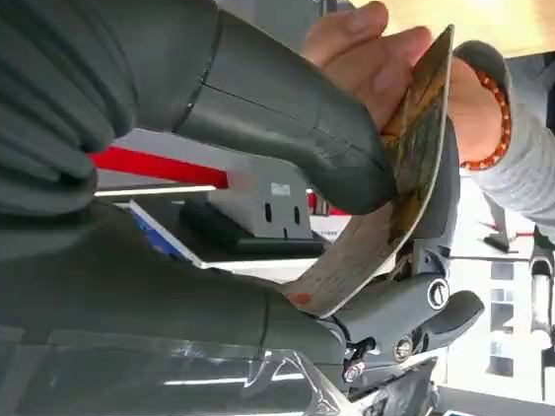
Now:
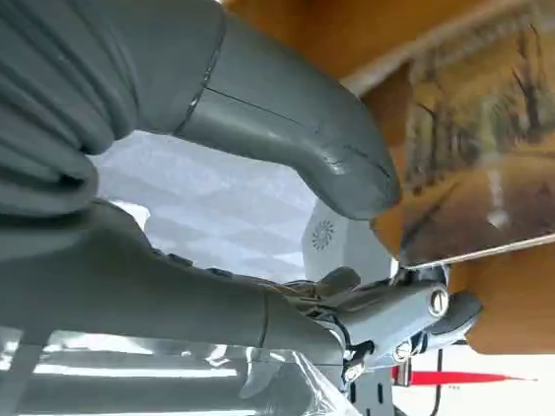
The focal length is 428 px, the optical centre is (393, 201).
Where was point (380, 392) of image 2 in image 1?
[298, 215]
